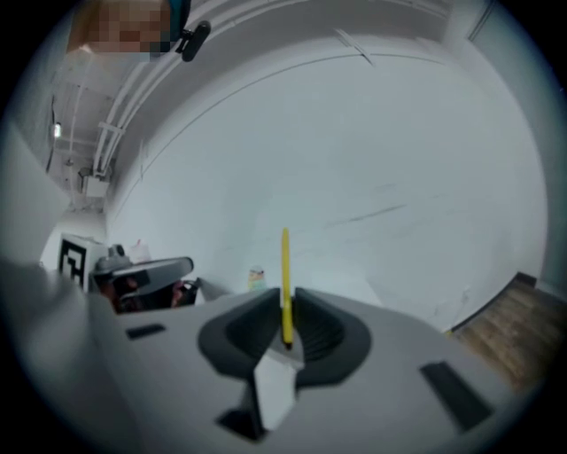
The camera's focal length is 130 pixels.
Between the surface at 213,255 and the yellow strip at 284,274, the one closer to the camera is the yellow strip at 284,274.
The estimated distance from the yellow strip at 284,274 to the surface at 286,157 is 0.67 m.
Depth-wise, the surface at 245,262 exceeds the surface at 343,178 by 0.17 m.
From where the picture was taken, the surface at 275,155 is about 0.67 m away.
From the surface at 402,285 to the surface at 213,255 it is 1.14 m.
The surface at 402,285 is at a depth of 0.52 m.
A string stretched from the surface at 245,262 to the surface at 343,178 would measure 0.70 m.
